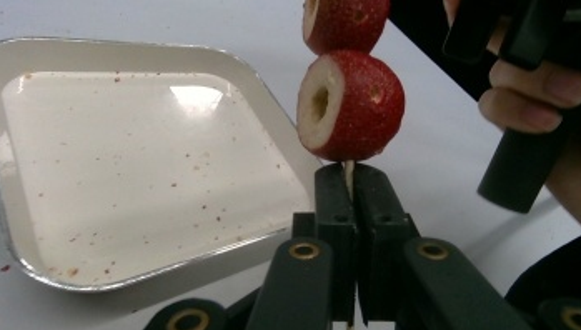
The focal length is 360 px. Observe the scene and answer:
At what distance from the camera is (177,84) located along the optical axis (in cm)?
24.4

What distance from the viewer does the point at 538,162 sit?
0.489 feet

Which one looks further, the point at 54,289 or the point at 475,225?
the point at 475,225

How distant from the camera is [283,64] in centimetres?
32.5

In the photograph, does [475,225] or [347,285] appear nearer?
[347,285]

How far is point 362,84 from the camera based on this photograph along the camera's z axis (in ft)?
0.28

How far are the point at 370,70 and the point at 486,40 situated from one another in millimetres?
97

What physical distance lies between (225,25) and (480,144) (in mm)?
284

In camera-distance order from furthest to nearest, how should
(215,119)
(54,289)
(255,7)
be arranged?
(255,7) > (215,119) > (54,289)

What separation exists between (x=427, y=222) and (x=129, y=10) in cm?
27.4

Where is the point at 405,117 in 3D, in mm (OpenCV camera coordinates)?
(113, -46, 350)

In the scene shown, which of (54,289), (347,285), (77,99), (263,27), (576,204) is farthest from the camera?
(263,27)

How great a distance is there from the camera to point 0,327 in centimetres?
12.6

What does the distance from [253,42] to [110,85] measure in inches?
5.77

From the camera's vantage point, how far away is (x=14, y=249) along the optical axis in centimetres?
12.6

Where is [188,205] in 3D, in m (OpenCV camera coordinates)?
(-0.050, 0.020, 0.183)

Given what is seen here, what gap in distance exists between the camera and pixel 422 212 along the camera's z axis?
0.26 meters

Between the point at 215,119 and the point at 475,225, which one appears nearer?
the point at 215,119

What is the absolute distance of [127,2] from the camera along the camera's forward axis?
293 mm

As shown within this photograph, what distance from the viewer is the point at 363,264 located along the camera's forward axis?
0.259ft

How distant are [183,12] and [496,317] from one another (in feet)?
1.08

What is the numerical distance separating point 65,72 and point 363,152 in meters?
0.20

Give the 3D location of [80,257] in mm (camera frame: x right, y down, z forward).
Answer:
(-84, 37, 148)
